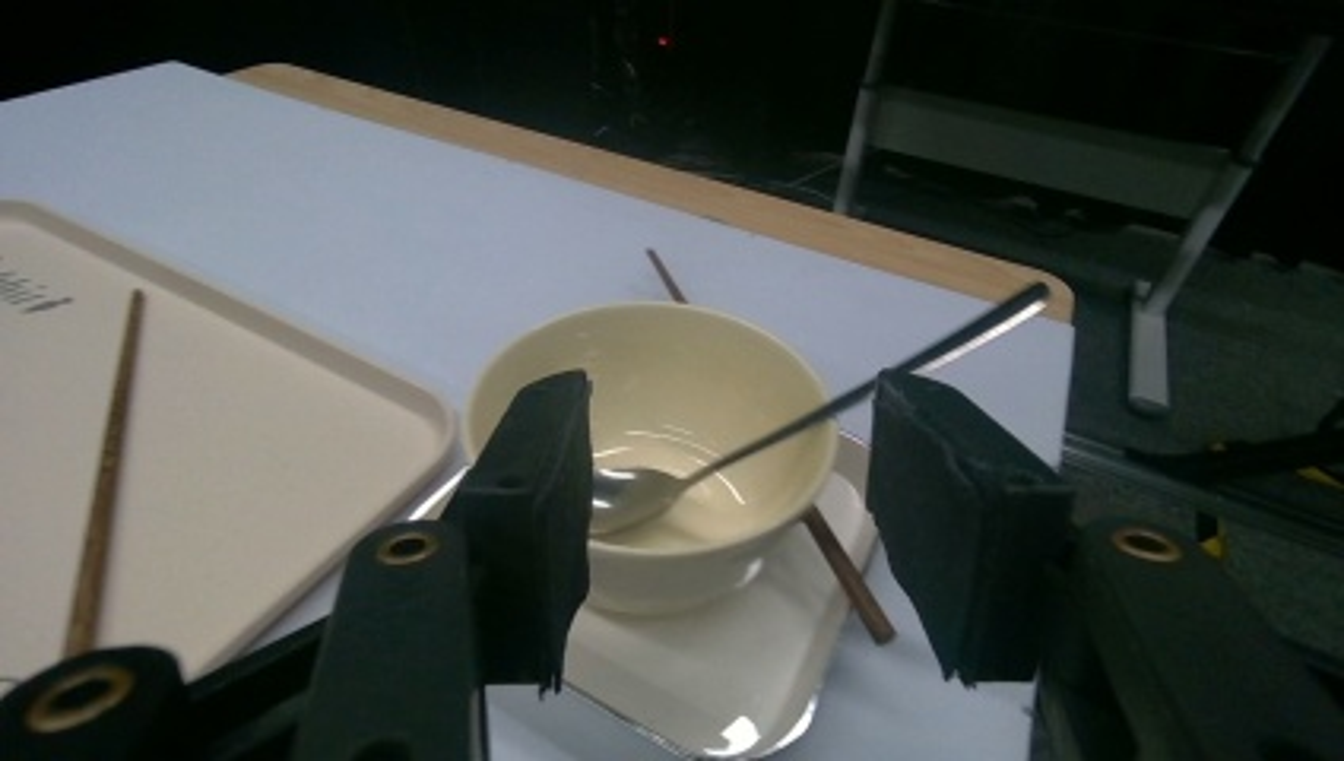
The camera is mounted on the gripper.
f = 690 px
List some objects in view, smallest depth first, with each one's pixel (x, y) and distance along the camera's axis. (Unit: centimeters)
1. small white tray: [733, 676]; 22.8 cm
2. brown chopstick: [844, 569]; 23.0 cm
3. brown chopstick: [87, 604]; 23.1 cm
4. metal spoon: [629, 496]; 25.4 cm
5. cream bowl: [676, 388]; 27.9 cm
6. large beige tray: [258, 451]; 28.8 cm

